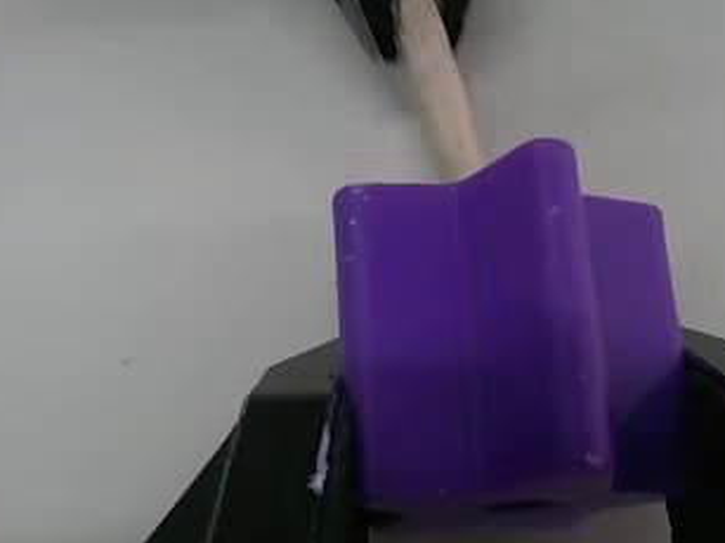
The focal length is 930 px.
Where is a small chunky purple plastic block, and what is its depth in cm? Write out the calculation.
Pixel: (511, 341)
Opposite edges: (346, 360), (673, 307)
Span in the image = √((673 - 346)² + (360 - 307)²) = 331 px
Physical span ≈ 2.9 cm
Depth = focal length · physical span / span in the image = 930 · 2.9 / 331 = 8.1 cm
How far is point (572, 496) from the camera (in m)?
0.075
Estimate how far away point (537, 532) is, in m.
0.090
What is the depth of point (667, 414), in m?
0.078
